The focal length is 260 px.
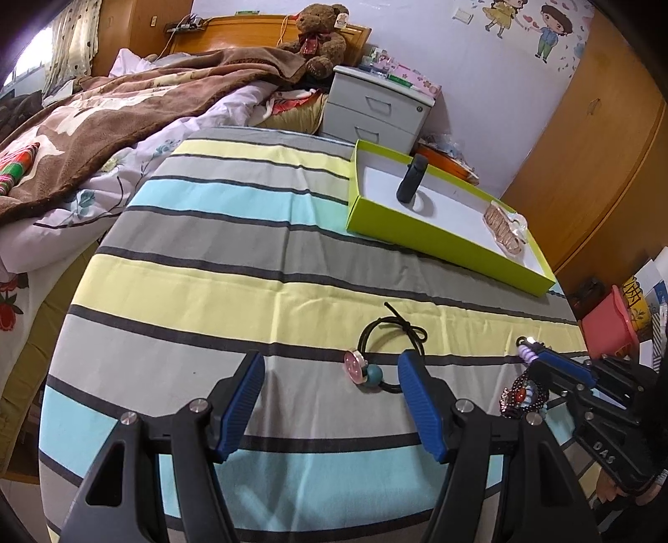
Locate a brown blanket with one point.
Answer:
[105, 109]

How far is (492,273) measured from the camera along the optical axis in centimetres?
23.1

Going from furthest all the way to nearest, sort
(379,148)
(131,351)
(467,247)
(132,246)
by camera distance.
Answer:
(379,148)
(467,247)
(132,246)
(131,351)

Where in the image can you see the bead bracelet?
(522, 397)

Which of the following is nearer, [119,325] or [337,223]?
[119,325]

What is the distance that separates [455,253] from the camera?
21.5 centimetres

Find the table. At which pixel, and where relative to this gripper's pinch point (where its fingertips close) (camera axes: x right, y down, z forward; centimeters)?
[209,272], offset (-7.8, -4.5, 2.3)

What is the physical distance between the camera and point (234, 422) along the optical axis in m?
0.07

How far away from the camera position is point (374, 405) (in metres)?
0.13

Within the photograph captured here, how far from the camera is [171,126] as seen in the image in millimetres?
363

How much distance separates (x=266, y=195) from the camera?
215 mm

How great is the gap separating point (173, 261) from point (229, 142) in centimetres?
20.0

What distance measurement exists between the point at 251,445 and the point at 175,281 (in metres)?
0.11

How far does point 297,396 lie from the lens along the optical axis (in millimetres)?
125

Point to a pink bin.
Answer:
[610, 322]

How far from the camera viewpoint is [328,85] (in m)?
0.82

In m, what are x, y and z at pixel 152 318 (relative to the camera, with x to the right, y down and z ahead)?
(-0.105, 0.018, 0.124)

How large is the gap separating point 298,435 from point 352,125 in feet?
3.46

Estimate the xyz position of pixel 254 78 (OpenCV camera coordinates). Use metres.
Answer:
(-0.231, -0.642, 0.568)

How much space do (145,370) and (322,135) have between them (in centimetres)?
108.6
